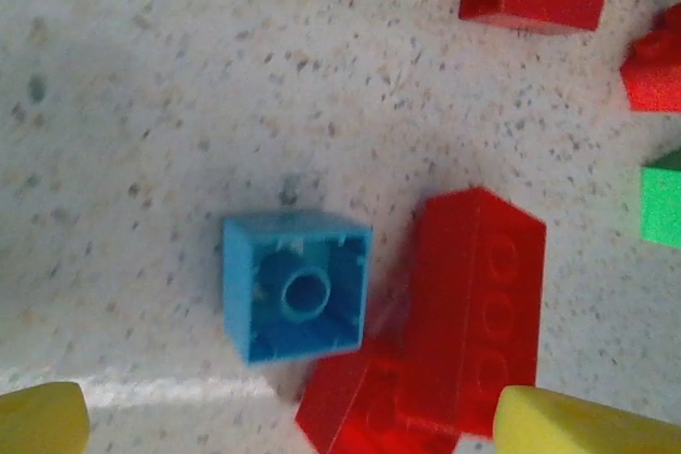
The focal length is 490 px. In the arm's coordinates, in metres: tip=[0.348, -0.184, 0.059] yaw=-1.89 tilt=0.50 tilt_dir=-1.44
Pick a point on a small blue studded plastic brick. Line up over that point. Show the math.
Small blue studded plastic brick: at (297, 299)
Going straight down, the gripper lands at: (245, 353)
Error right in the picture ≈ 0.015 m
Error up in the picture ≈ 0.009 m
Picture right, in the arm's axes = (cos(yaw), sin(yaw)) = (cos(-1.89), sin(-1.89)) = (-0.314, -0.949)
Picture up, in the arm's axes = (-sin(yaw), cos(yaw)) = (0.949, -0.314)
Move = error right × picture right + error up × picture up = 0.015 × (-0.314, -0.949) + 0.009 × (0.949, -0.314) = (0.004, -0.017) m
Goal = tip + move = (0.348, -0.184) + (0.004, -0.017) = (0.352, -0.201) m
Distance to move = √(0.004² + (-0.017)²) = 0.017 m
Lined up before moving (within 0.02 m)? 0.017 < 0.02, so yes
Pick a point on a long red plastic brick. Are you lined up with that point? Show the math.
Long red plastic brick: at (478, 307)
Going straight down, the gripper lands at: (245, 353)
Error right in the picture ≈ 0.059 m
Error up in the picture ≈ 0.006 m
Picture right, in the arm's axes = (cos(yaw), sin(yaw)) = (cos(-1.89), sin(-1.89)) = (-0.314, -0.949)
Picture up, in the arm's axes = (-sin(yaw), cos(yaw)) = (0.949, -0.314)
Move = error right × picture right + error up × picture up = 0.059 × (-0.314, -0.949) + 0.006 × (0.949, -0.314) = (-0.013, -0.058) m
Goal = tip + move = (0.348, -0.184) + (-0.013, -0.058) = (0.335, -0.242) m
Distance to move = √((-0.013)² + (-0.058)²) = 0.059 m
Lined up (within 0.02 m)? 0.059 ≥ 0.02, so no
